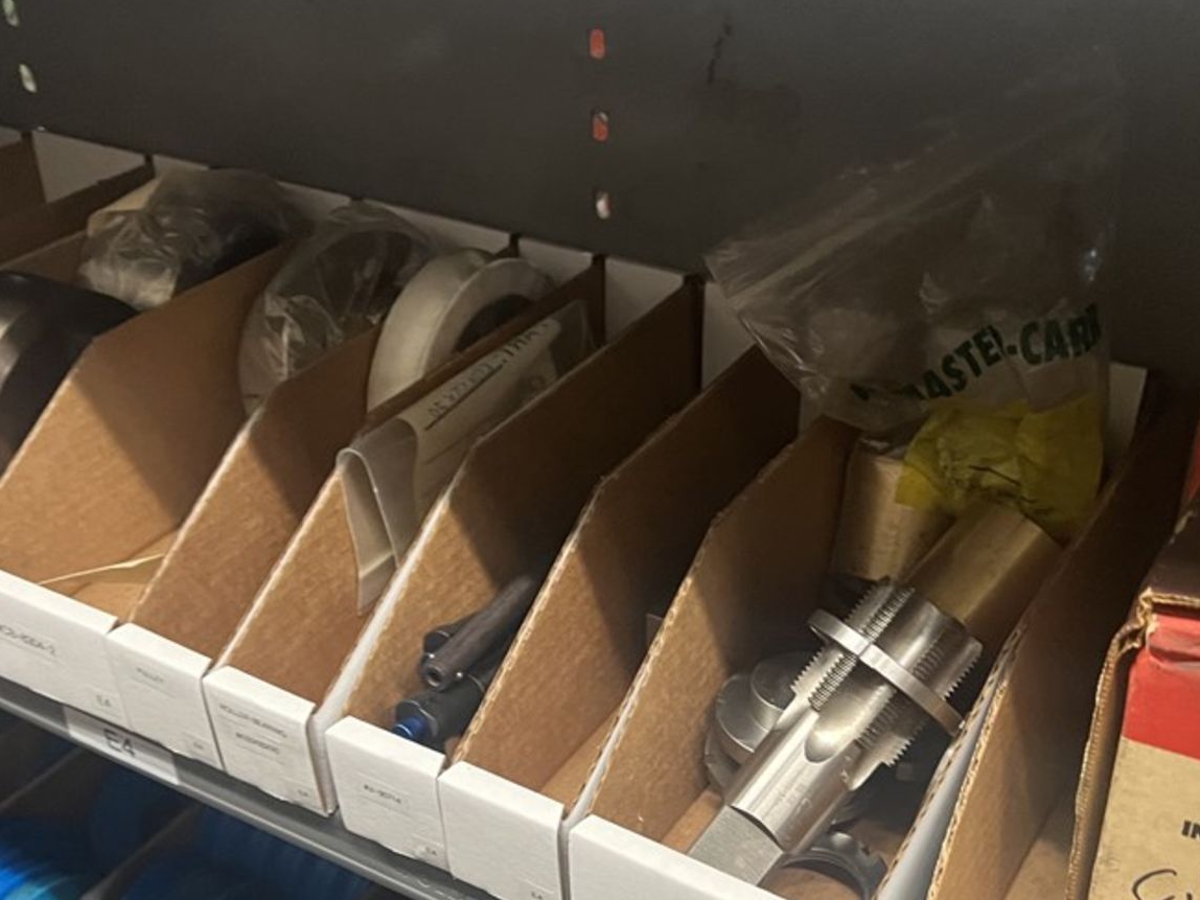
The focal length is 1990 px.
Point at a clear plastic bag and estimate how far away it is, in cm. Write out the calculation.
Location: (960, 298)
Edge pixels: (907, 503), (1016, 86)
Size in pixels = √((1016 − 907)² + (503 − 86)²) = 431 px
Real size ≈ 14.5 cm
Depth = focal length × real size / size in pixels = 1990 × 14.5 / 431 = 66.9 cm
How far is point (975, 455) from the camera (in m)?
0.66
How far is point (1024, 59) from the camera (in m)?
0.66
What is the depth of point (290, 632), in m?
0.69
